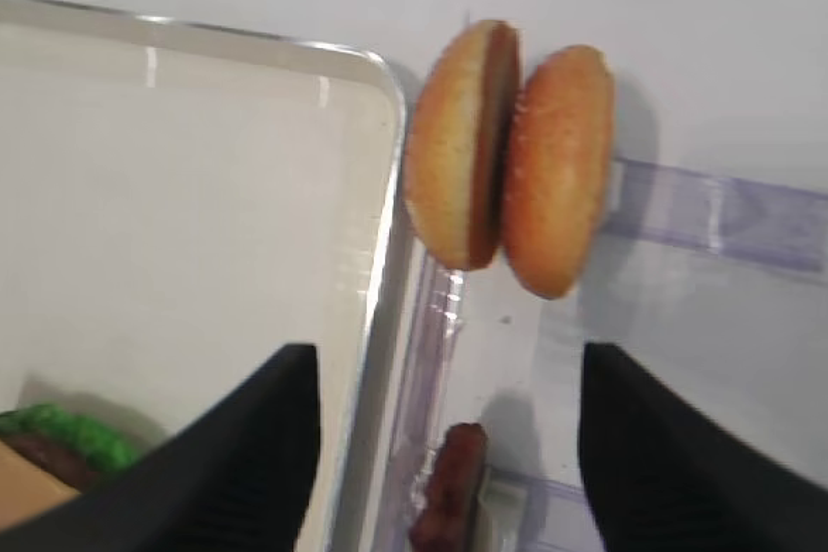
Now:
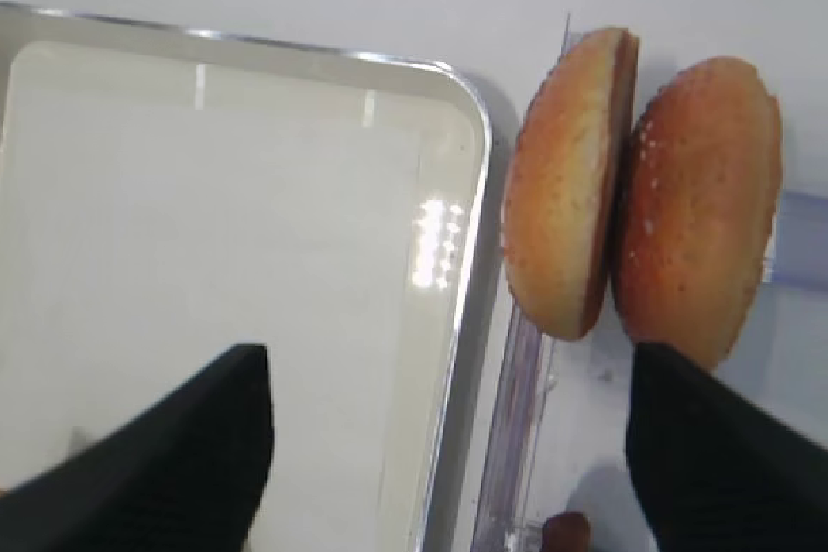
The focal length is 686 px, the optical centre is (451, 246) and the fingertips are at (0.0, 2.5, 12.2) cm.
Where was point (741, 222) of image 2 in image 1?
[583, 165]
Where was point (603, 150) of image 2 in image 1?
[477, 108]
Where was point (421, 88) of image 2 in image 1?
[349, 71]
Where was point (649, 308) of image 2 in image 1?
[520, 238]
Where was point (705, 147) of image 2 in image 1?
[557, 109]
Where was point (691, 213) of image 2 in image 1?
[547, 159]
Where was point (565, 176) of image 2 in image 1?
[448, 127]
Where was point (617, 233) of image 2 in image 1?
[499, 183]
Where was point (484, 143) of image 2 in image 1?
[399, 117]
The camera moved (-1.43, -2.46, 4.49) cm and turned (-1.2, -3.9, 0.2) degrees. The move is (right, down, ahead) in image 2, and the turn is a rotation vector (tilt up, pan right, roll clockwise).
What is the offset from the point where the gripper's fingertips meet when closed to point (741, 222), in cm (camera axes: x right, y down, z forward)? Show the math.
Match in image 1: (583, 165)
Lens distortion: small
Corrected for the turn = (583, 165) rotated by (1.2, 3.9, -0.2) degrees = (632, 148)
Shift in x = 632 - 741 = -109 px
Pixels from centre = 632 - 451 = 181 px
Depth = (focal length × move right - pixels from centre × move ahead) / shift = (686 × (-1.43) - 181 × 4.49) / (-109) = (-980.98 - 812.69) / (-109) = -1793.67 / (-109) = 16.5 cm
Right of the camera = (x - centre x) × depth / focal length = (741 - 451) × 16.5 / 686 = 7.0 cm
Down from the camera = (y - centre y) × depth / focal length = (222 - 246) × 16.5 / 686 = -0.6 cm
From the fingertips = (right, down, depth) - fingertips = (7.0, -0.6, 16.5) - (0.0, 2.5, 12.2) = (7.0, -3.1, 4.3) cm
Is that point where the fingertips would close? no
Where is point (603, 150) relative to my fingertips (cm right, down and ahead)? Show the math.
Match in image 1: (477, 108)
Lens distortion: small
Corrected for the turn = (477, 108) rotated by (1.2, 3.9, -0.2) degrees = (524, 92)
Shift in x = 524 - 603 = -79 px
Pixels from centre = 524 - 451 = 73 px
Depth = (focal length × move right - pixels from centre × move ahead) / shift = (686 × (-1.43) - 73 × 4.49) / (-79) = (-980.98 - 327.77) / (-79) = -1308.75 / (-79) = 16.6 cm
Right of the camera = (x - centre x) × depth / focal length = (603 - 451) × 16.6 / 686 = 3.7 cm
Down from the camera = (y - centre y) × depth / focal length = (150 - 246) × 16.6 / 686 = -2.3 cm
From the fingertips = (right, down, depth) - fingertips = (3.7, -2.3, 16.6) - (0.0, 2.5, 12.2) = (3.7, -4.8, 4.4) cm
Is that point where the fingertips would close? no
